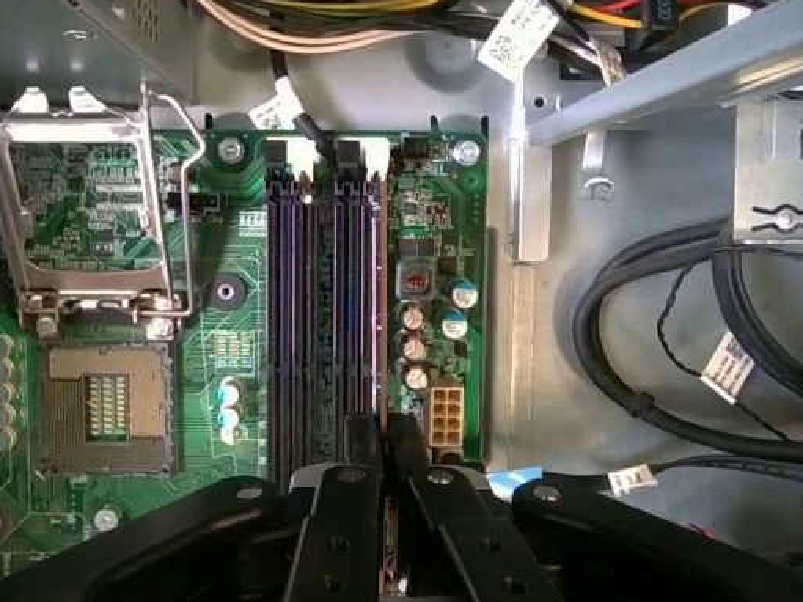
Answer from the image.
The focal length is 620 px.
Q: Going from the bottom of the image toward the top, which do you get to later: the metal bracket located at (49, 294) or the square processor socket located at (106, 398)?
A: The metal bracket.
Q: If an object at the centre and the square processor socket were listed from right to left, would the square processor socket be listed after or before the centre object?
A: After.
